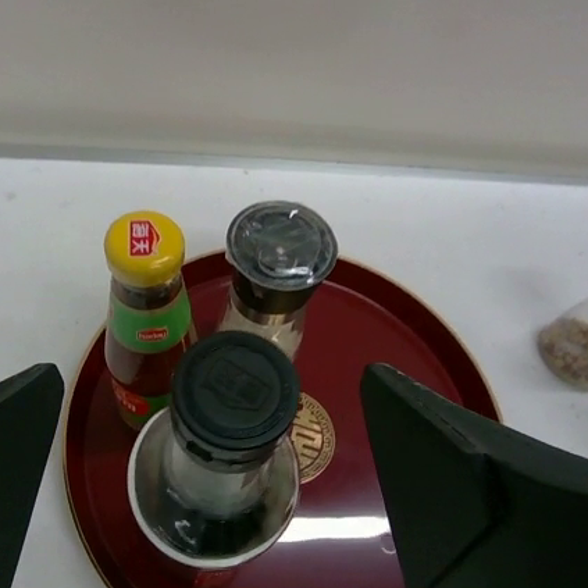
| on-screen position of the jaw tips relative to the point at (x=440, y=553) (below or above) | Above. |
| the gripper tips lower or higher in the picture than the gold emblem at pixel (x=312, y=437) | Higher. |
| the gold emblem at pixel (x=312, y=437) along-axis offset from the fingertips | 9.7 cm. |
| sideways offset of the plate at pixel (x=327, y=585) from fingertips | Right 6.8 cm. |
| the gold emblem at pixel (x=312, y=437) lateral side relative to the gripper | Right. |
